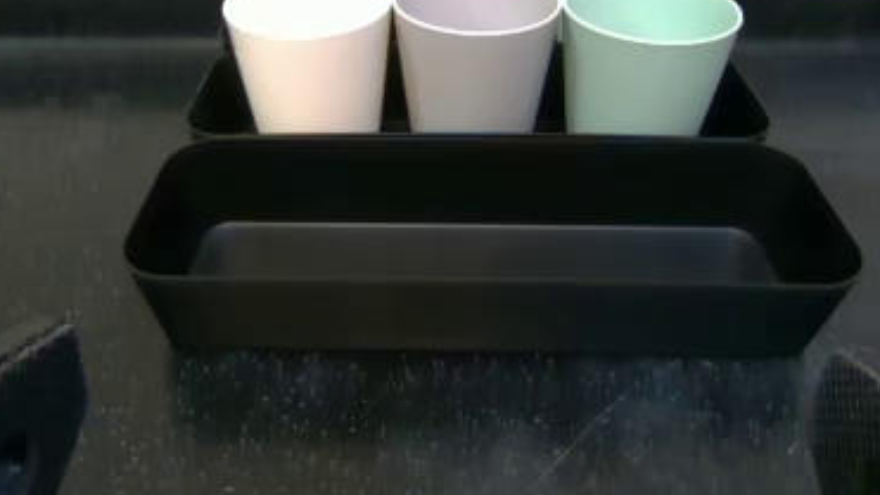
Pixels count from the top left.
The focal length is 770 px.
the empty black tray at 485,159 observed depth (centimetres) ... 33
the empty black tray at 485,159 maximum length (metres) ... 0.27
